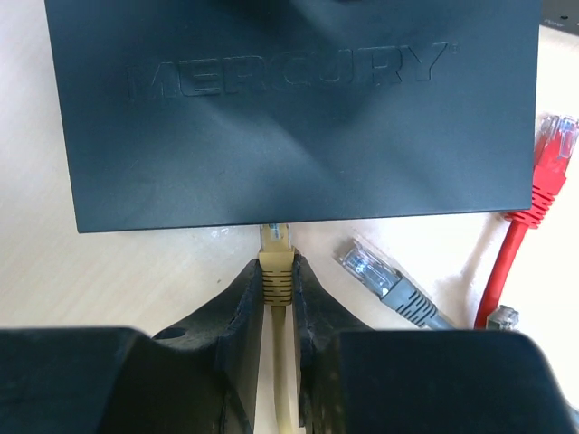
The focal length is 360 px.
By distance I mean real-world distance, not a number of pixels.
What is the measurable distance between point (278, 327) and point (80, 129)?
0.333 feet

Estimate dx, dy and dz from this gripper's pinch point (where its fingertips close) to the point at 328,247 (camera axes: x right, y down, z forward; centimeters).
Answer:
(2.1, -0.7, 0.2)

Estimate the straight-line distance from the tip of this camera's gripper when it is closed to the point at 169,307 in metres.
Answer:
0.053

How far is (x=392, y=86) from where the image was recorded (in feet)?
0.387

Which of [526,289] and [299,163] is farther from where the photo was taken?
[526,289]

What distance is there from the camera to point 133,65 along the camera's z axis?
117 millimetres

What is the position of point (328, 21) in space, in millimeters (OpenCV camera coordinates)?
(12, -65, 116)

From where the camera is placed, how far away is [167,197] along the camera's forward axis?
0.125m

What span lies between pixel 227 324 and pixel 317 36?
9.4cm

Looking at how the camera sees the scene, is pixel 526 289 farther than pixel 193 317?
Yes

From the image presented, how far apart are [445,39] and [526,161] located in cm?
4.9

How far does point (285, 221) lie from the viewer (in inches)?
4.98

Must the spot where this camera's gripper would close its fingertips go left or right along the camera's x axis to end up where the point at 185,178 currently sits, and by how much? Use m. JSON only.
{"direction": "left", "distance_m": 0.031}

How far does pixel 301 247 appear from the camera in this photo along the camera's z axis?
0.152m

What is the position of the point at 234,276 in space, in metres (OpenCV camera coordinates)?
(-0.024, 0.025, 0.155)

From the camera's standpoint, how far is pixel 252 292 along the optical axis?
10.4cm

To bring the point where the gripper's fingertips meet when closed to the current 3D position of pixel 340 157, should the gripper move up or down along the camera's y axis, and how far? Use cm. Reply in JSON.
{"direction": "up", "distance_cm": 4.0}

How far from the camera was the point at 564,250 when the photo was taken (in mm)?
148

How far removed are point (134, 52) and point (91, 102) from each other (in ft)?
0.073

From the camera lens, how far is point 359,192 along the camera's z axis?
12.4cm

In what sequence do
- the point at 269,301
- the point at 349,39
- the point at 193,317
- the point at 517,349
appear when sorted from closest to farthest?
the point at 517,349, the point at 193,317, the point at 349,39, the point at 269,301

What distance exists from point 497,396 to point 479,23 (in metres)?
0.123

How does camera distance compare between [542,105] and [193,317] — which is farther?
[542,105]

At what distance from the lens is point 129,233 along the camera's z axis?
6.06 inches

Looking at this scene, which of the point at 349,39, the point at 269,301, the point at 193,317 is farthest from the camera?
the point at 269,301

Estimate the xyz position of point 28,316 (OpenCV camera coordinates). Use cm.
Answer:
(-11.9, 4.4, 16.1)

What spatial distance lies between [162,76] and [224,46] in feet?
0.075
